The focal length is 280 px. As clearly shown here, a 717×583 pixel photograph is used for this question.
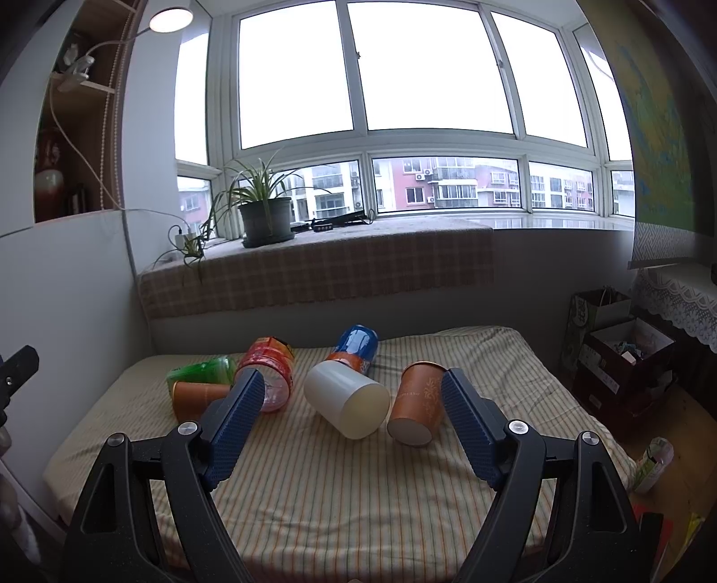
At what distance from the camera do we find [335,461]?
0.266 metres

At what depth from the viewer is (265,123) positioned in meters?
1.130

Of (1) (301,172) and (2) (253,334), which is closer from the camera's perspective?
(2) (253,334)

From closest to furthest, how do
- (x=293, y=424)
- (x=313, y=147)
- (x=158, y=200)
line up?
1. (x=293, y=424)
2. (x=158, y=200)
3. (x=313, y=147)

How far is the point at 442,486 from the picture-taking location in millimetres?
214

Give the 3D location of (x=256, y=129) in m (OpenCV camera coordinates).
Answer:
(-0.486, -0.843, 1.138)

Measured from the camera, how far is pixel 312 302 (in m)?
0.610

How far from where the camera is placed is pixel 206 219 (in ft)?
3.689

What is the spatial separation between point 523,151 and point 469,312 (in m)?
1.177

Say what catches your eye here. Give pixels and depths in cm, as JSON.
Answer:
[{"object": "blue can", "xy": [356, 347], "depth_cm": 39.9}, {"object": "striped table", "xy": [340, 484], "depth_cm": 23.6}, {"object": "orange patterned cup", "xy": [419, 406], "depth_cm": 26.7}, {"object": "white cup", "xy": [347, 398], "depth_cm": 27.3}]

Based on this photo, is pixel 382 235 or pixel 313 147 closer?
pixel 382 235

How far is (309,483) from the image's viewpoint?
23.8 centimetres

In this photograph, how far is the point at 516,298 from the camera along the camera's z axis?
0.608 m

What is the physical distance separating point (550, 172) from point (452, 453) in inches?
65.23

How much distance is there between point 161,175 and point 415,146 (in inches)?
43.31

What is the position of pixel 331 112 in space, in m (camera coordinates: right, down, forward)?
(-0.106, -0.902, 1.125)

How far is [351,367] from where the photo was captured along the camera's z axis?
13.92 inches

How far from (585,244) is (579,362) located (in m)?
0.328
